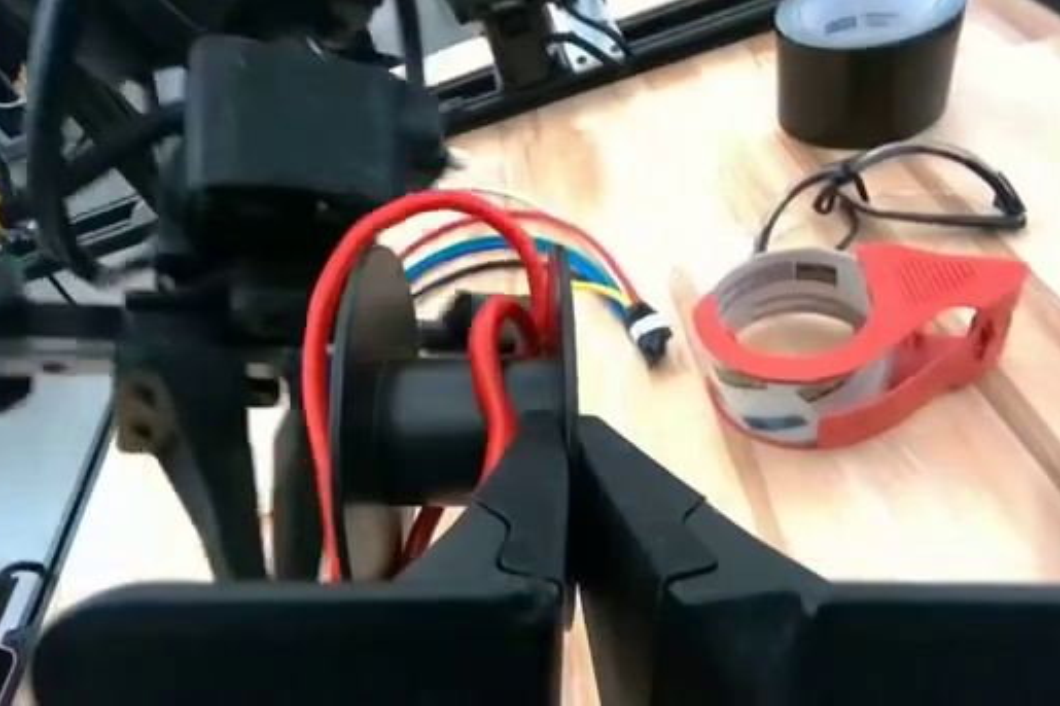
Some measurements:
Input: To pick up the red tape dispenser, how wide is it across? [cm] A rough figure will do. Answer in JSON.
Output: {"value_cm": 9}
Input: longest dimension the red tape dispenser
[cm] A rough figure will do. Answer in JSON.
Output: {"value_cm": 13}
